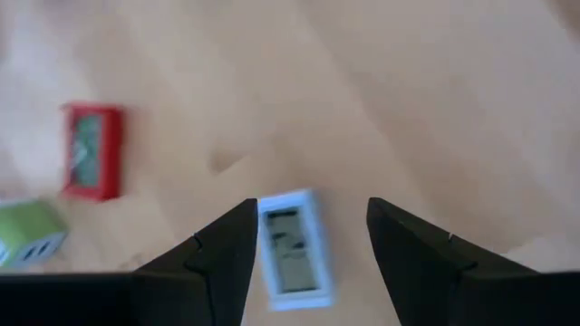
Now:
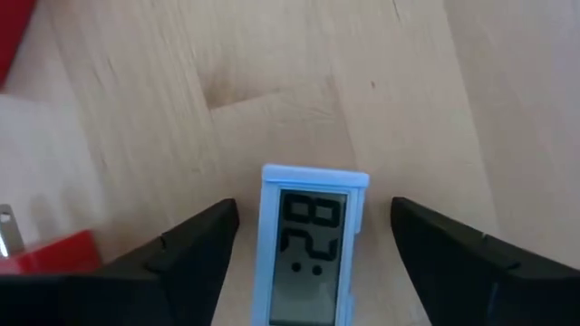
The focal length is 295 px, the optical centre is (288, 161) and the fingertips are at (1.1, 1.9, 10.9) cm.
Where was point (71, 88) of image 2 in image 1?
[149, 185]
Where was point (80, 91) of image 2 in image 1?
[154, 185]
